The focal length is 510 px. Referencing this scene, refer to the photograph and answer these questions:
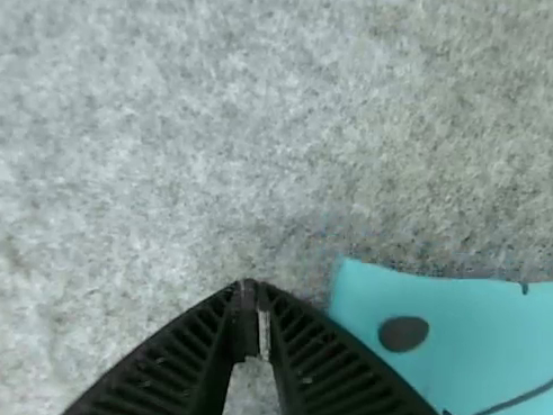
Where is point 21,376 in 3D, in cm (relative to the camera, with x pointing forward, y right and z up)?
(12.1, -6.0, -4.0)

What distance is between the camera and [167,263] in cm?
12.0

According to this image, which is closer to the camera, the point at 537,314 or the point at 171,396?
the point at 171,396

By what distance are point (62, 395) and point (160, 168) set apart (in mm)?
60

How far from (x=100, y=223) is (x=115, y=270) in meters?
0.012

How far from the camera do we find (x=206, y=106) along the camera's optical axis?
114mm

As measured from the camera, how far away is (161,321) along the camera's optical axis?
0.403 feet

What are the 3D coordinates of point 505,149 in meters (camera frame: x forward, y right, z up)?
(0.126, 0.056, 0.014)

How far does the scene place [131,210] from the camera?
11.7cm

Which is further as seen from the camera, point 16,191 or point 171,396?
point 16,191

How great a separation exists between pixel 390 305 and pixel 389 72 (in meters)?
0.055

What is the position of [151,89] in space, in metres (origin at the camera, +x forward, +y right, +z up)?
(0.112, -0.027, 0.026)

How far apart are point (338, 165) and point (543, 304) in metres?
0.060

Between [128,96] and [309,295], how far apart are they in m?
0.063

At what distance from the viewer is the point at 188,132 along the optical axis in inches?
4.53

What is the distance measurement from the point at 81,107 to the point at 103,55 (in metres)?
0.012

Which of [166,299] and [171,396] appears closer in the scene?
[171,396]

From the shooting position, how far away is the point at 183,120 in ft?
0.375

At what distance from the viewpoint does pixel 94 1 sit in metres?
0.107

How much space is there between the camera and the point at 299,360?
0.097 metres

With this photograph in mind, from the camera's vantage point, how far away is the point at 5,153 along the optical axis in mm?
111
